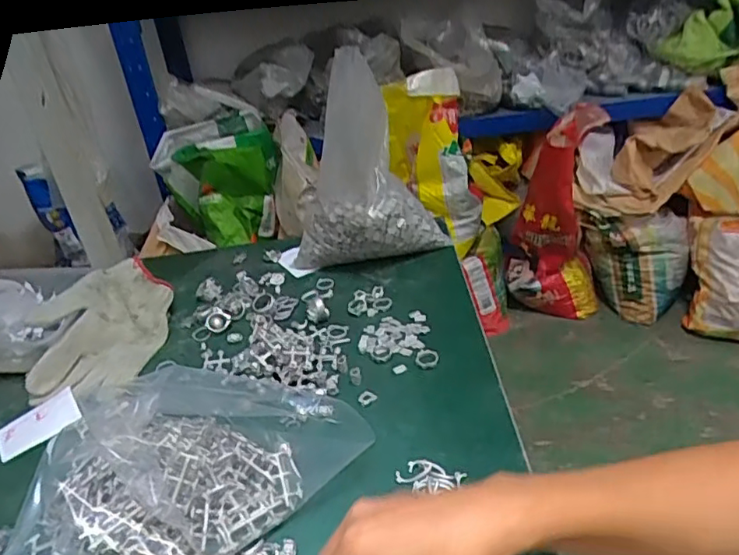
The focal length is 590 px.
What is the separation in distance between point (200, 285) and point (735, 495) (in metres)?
0.577

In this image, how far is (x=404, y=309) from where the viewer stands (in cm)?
64.3

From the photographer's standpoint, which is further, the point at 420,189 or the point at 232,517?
the point at 420,189

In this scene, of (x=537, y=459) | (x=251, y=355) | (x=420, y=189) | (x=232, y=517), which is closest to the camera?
(x=232, y=517)

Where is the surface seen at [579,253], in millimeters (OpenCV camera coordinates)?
(636, -72, 1774)

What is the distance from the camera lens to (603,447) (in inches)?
56.17

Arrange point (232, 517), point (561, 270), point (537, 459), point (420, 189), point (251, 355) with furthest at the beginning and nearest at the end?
point (561, 270) > point (420, 189) > point (537, 459) > point (251, 355) > point (232, 517)

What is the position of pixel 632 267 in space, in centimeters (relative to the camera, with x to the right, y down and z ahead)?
(78.4, -2.9, 174.8)

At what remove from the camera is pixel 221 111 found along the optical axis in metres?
1.684

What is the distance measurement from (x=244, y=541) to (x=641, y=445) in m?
1.274

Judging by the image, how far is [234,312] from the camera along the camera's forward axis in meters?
0.678

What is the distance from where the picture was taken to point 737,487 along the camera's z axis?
1.103ft

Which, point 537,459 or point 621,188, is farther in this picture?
point 621,188

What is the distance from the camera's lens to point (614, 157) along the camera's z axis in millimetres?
1735

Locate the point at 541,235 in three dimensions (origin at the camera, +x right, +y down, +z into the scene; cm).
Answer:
(48.6, -11.8, 165.8)

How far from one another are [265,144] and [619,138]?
102.7 cm

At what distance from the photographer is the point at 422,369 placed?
56.7 centimetres

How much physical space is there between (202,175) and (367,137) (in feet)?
3.203

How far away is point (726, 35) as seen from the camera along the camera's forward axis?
1.771 meters

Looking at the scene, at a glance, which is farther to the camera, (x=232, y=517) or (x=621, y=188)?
(x=621, y=188)

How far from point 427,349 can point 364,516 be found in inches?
10.62

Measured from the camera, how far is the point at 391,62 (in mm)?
1652

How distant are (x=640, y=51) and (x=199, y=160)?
1387 mm
